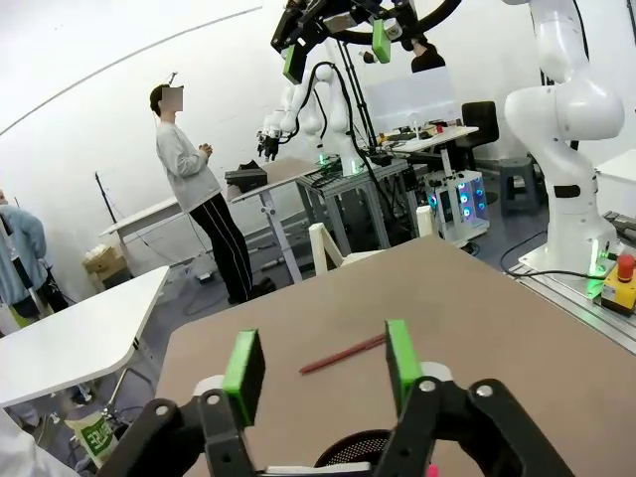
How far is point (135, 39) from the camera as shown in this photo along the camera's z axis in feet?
9.96

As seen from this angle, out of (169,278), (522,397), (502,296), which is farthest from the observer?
(169,278)

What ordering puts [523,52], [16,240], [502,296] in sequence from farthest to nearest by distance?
[523,52] > [16,240] > [502,296]

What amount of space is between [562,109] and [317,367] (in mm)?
613

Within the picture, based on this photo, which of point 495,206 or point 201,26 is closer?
point 495,206

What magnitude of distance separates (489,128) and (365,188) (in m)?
1.55

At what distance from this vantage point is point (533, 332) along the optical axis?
40.0 cm

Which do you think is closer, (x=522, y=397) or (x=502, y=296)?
(x=522, y=397)

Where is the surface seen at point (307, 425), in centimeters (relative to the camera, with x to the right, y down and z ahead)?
(-1.4, 21.0, 38.7)

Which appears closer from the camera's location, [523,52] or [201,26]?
[523,52]

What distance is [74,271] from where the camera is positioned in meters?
3.63

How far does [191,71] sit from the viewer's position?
10.826ft

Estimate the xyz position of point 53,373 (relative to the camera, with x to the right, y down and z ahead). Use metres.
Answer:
(-0.643, 0.306, 0.665)

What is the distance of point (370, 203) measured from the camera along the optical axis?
7.510ft

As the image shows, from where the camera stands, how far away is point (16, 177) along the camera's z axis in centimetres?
310.8

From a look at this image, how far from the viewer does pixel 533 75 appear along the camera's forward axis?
256.0 centimetres

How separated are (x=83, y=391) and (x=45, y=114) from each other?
9.790 feet

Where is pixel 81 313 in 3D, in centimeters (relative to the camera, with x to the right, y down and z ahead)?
(-79.8, 22.5, 101.7)

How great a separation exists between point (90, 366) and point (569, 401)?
2.800 ft

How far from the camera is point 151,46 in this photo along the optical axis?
3109 millimetres

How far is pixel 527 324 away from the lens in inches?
16.36

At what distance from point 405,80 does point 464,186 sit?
89.3 centimetres

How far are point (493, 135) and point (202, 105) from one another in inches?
113.62
